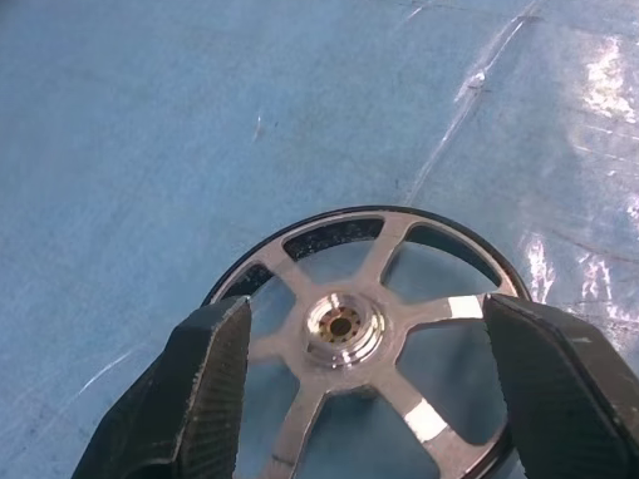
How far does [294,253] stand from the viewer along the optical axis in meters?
0.152

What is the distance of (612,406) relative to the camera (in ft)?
0.208

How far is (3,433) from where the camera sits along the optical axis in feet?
0.508

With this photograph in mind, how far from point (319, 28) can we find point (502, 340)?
15.5cm

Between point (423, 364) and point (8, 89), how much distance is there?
0.238 meters

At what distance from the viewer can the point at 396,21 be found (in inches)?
7.74

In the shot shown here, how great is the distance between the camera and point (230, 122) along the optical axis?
192 mm

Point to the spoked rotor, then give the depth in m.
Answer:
[364,381], 0.117 m

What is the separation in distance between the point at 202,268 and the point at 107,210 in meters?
0.055

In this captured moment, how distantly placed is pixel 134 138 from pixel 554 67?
16.0cm

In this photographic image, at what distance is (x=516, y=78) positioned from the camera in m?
0.171

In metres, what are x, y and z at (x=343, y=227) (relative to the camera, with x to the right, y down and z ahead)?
(0.007, -0.003, 0.150)

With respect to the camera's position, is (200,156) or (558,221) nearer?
(558,221)

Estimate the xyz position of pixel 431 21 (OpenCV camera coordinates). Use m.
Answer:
(0.043, -0.083, 0.193)

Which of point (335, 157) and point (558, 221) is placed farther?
point (335, 157)

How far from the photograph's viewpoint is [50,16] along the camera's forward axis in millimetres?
262

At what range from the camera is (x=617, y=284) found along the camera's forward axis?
13.1 cm

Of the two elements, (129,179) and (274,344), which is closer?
(274,344)
